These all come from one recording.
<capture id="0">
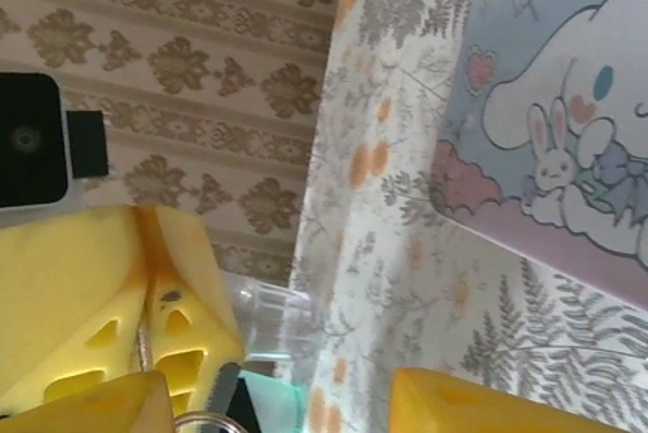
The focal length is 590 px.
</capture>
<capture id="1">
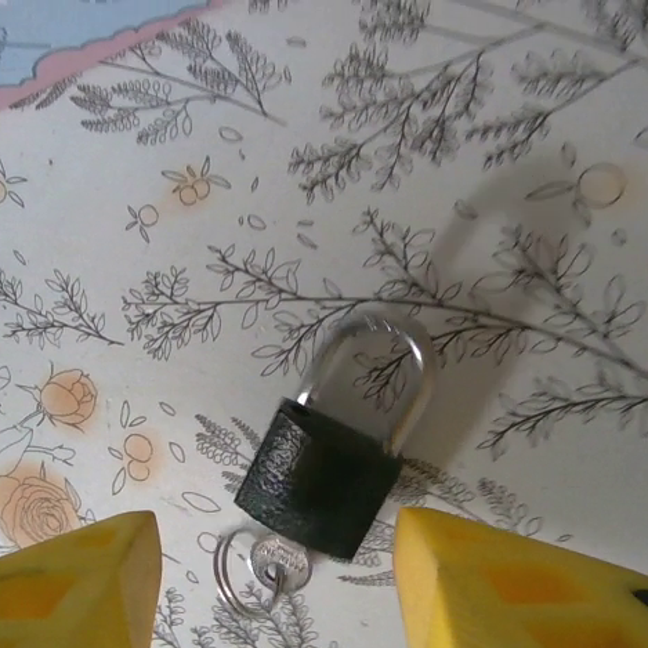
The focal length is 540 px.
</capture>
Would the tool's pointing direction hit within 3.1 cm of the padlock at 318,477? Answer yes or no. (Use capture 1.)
yes
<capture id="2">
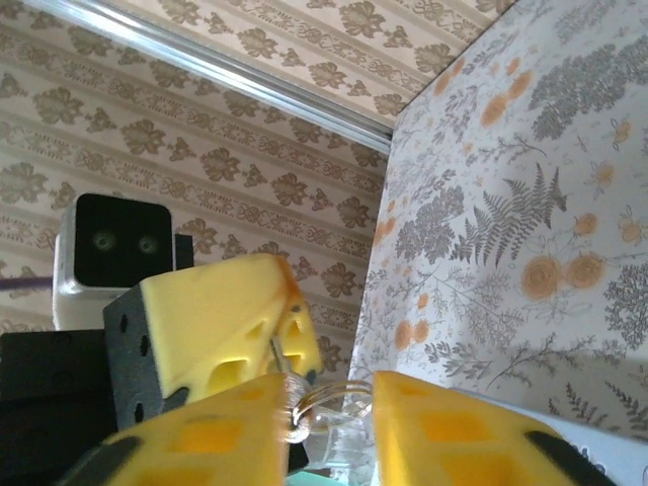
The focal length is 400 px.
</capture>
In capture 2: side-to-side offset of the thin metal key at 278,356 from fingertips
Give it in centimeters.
left: 1.4 cm
